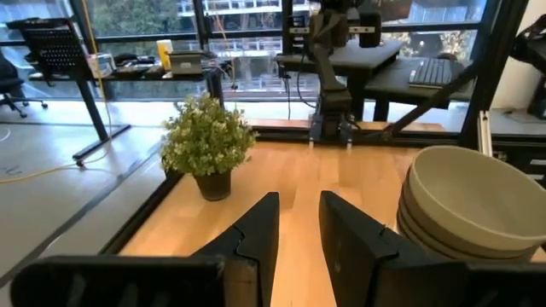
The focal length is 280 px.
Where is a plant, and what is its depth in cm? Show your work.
Position in the image: (209, 140)
Edges: (168, 131), (254, 139)
Size in pixels = sqrt((254 - 168)^2 + (139 - 131)^2) = 86 px
Real size ≈ 16.7 cm
Depth = focal length * real size / size in pixels = 280 * 16.7 / 86 = 54.4 cm
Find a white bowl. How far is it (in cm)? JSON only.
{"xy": [474, 193], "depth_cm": 37.9}
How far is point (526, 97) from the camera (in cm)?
290.7
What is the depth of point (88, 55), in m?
2.067
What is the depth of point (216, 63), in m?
2.102
